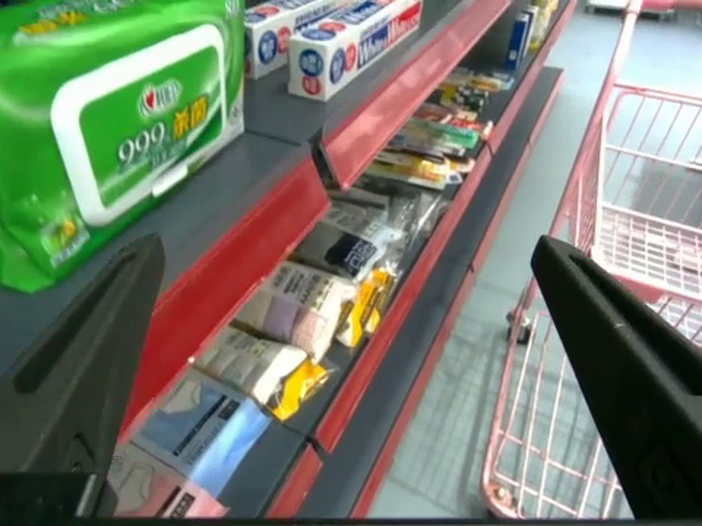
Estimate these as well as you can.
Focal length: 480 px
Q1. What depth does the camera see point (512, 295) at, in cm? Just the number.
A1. 152

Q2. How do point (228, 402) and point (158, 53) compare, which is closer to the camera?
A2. point (158, 53)

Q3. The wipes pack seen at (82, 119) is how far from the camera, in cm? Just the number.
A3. 21

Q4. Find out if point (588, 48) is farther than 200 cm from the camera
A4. Yes

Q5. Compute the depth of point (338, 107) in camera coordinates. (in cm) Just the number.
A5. 38

